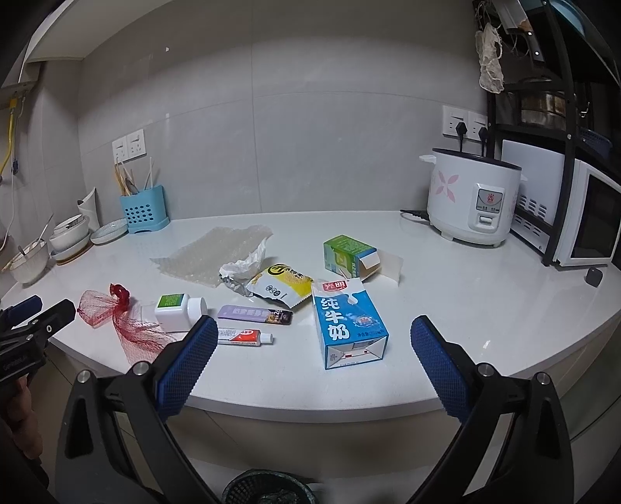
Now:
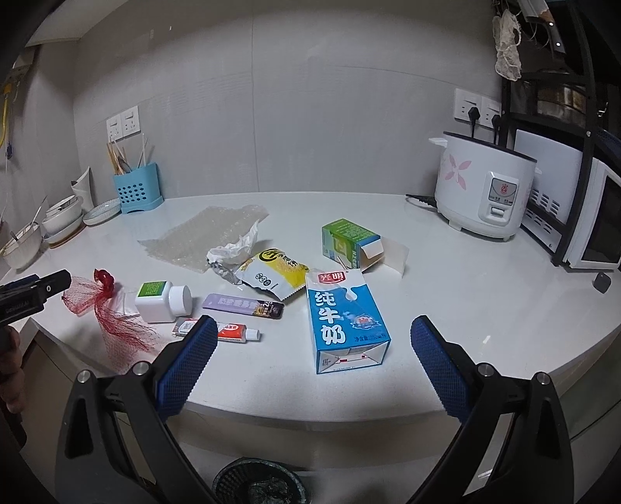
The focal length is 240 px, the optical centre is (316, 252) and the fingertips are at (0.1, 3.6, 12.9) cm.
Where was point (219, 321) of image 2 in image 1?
[234, 327]
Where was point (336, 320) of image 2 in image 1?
[341, 321]
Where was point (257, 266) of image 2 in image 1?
[266, 279]
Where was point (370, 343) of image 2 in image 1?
[371, 338]
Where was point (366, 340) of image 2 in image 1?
[368, 335]
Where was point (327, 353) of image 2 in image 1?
[334, 349]
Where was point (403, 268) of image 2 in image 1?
[398, 277]
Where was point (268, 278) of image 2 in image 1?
[277, 289]
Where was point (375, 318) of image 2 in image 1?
[374, 318]
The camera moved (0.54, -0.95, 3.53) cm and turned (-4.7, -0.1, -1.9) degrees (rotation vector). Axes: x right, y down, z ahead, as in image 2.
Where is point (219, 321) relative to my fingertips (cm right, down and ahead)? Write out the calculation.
Match in image 1: (234, 327)
Lens distortion: small
Without the rotation = (234, 327) rotated by (4.7, 0.1, 1.9) degrees = (234, 303)
Parallax in y = 303 − 321 = -18 px
Pixels from centre = 303 − 252 = 51 px
Depth = (focal length × move down − pixels from centre × move ahead) / parallax = (240 × (-0.95) − 51 × 3.53) / (-18) = (-228 − 180.03) / (-18) = -408.03 / (-18) = 22.7 cm
Right of the camera ≈ -10.1 cm
Down from the camera ≈ 7.2 cm
Offset = (right, down, depth) − fingertips = (-10.1, 7.2, 22.7) − (0.1, 3.6, 12.9) = (-10.2, 3.6, 9.8) cm
If I closed now, would that point be between the fingertips? no
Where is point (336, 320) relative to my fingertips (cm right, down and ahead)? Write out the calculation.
Match in image 1: (341, 321)
Lens distortion: small
Without the rotation = (341, 321) rotated by (4.7, 0.1, 1.9) degrees = (339, 301)
Parallax in y = 301 − 320 = -19 px
Pixels from centre = 301 − 252 = 49 px
Depth = (focal length × move down − pixels from centre × move ahead) / parallax = (240 × (-0.95) − 49 × 3.53) / (-19) = (-228 − 172.97) / (-19) = -400.97 / (-19) = 21.1 cm
Right of the camera ≈ 1.8 cm
Down from the camera ≈ 6.2 cm
Offset = (right, down, depth) − fingertips = (1.8, 6.2, 21.1) − (0.1, 3.6, 12.9) = (1.7, 2.6, 8.2) cm
If I closed now, would that point be between the fingertips? no
